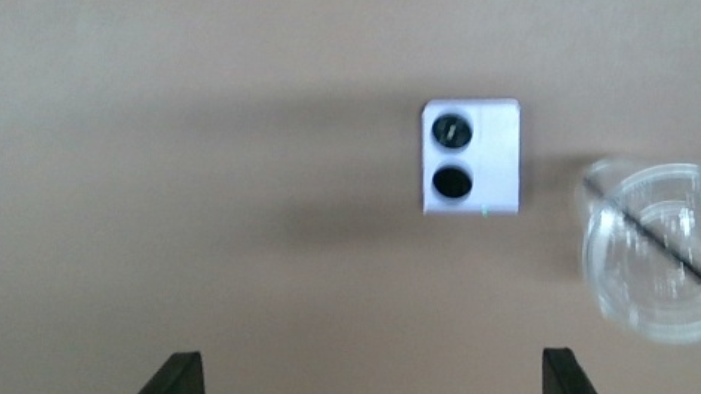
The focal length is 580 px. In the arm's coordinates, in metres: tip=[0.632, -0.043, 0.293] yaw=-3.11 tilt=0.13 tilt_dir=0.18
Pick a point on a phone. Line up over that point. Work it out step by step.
Phone: at (492, 158)
Going straight down, the gripper lands at: (443, 176)
Gap right in the picture ≈ 0.037 m
Gap up in the picture ≈ 0.014 m
Picture right, in the arm's axes = (cos(yaw), sin(yaw)) = (cos(-3.11), sin(-3.11)) = (-1.000, -0.032)
Picture up, in the arm's axes = (-sin(yaw), cos(yaw)) = (0.032, -1.000)
Move = gap right · picture right + gap up · picture up = 0.037 · (-1.000, -0.032) + 0.014 · (0.032, -1.000) = (-0.037, -0.015) m
Target = tip + move = (0.632, -0.043) + (-0.037, -0.015) = (0.595, -0.058) m
Length of the move = √((-0.037)² + (-0.015)²) = 0.040 m
Lined up already (within 0.02 m)? 0.040 ≥ 0.02, so no
